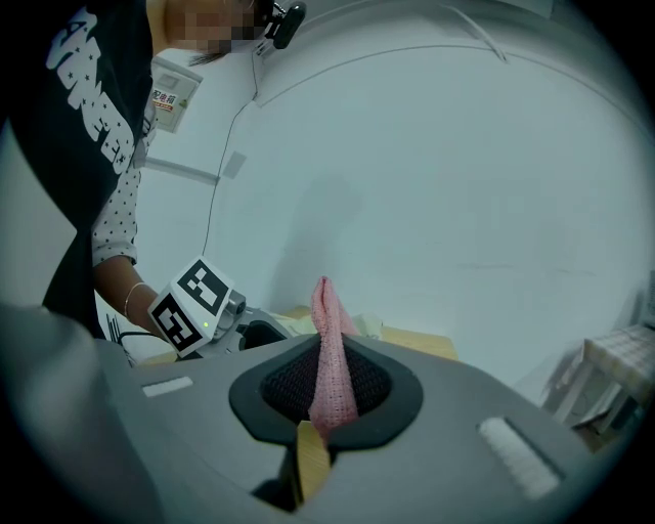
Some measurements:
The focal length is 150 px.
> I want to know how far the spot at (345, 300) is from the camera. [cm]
57.5 cm
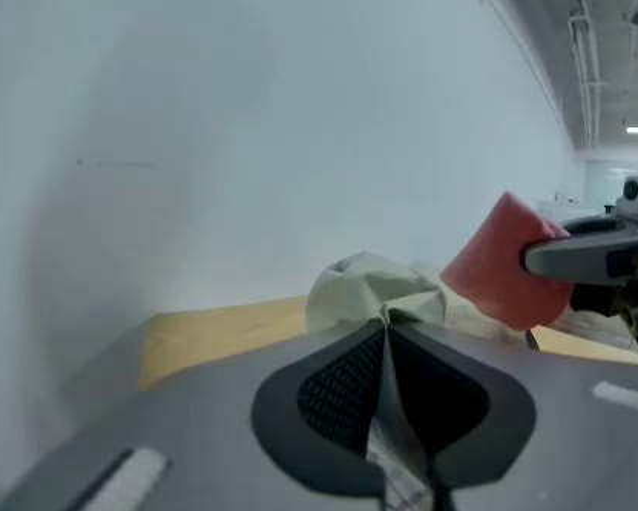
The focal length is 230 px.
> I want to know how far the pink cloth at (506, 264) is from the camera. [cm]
13.6 cm
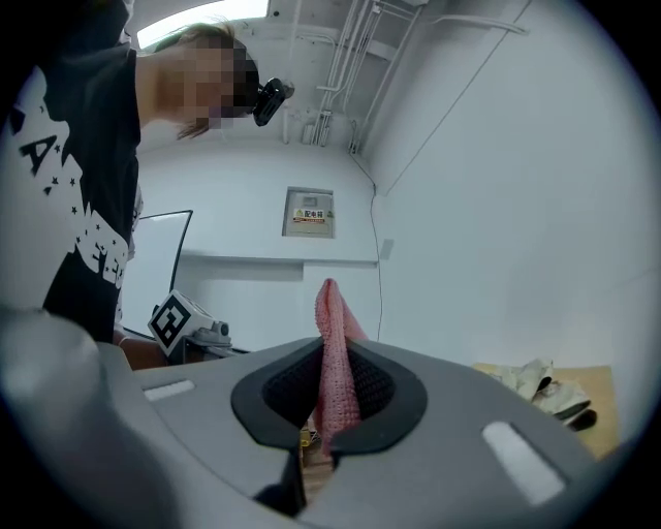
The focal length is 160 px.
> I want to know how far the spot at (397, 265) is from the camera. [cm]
125.6 cm
